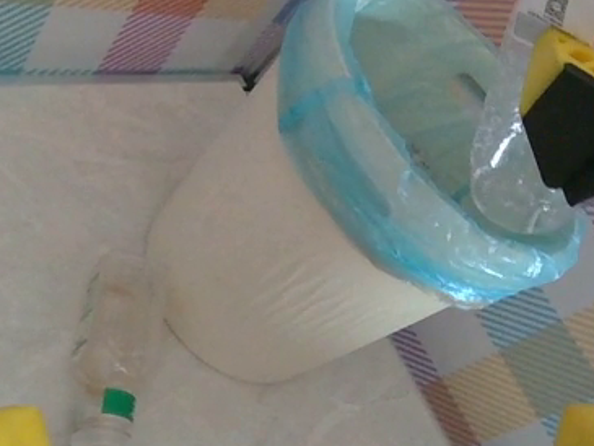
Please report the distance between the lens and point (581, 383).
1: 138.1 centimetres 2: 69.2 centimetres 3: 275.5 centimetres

2

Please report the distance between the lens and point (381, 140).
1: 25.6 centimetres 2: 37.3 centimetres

2

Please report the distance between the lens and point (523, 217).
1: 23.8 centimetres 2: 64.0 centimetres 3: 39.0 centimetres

3

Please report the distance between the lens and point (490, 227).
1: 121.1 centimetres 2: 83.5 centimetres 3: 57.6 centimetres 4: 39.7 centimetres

4

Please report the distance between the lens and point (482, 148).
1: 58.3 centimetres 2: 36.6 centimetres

2

